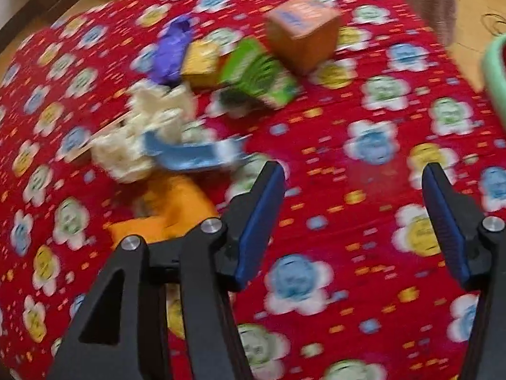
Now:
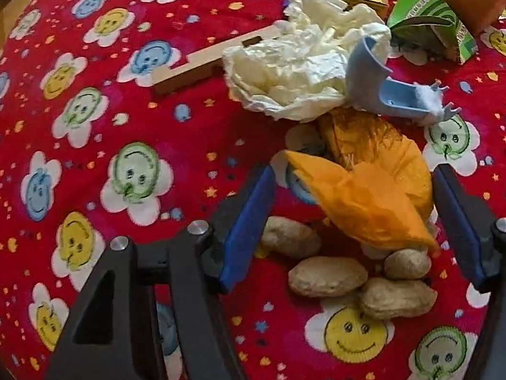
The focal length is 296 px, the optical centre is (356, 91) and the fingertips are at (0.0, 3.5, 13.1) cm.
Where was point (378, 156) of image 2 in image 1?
[168, 208]
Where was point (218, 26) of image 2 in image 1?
[108, 111]
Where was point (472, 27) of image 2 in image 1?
[297, 69]
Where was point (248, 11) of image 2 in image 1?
[126, 95]
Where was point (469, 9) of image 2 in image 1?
[288, 55]
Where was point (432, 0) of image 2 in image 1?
[255, 56]
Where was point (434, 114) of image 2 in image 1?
[225, 162]
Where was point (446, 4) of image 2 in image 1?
[270, 55]
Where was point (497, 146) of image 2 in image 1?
[303, 179]
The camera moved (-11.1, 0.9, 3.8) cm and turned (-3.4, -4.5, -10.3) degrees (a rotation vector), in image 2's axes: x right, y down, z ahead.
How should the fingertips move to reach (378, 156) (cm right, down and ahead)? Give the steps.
Same point in image 1: (168, 208)
Lens distortion: too large to triangulate
Depth by eye ≈ 11.2 cm
Right of the camera = (x - centre x) × depth / focal length = (378 - 356) × 11.2 / 296 = 0.8 cm
Down from the camera = (y - centre y) × depth / focal length = (156 - 91) × 11.2 / 296 = 2.5 cm
Offset = (right, down, depth) - fingertips = (0.8, 2.5, 11.2) - (0.0, 3.5, 13.1) = (0.8, -1.0, -1.9) cm
Between the fingers? maybe
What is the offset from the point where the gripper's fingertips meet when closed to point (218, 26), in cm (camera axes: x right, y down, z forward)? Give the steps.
Same point in image 1: (108, 111)
Lens distortion: too large to triangulate
Depth by eye ≈ 16.4 cm
Right of the camera ≈ -8.4 cm
Down from the camera ≈ -4.0 cm
Offset = (right, down, depth) - fingertips = (-8.4, -4.0, 16.4) - (0.0, 3.5, 13.1) = (-8.4, -7.5, 3.3) cm
Between the fingers? no
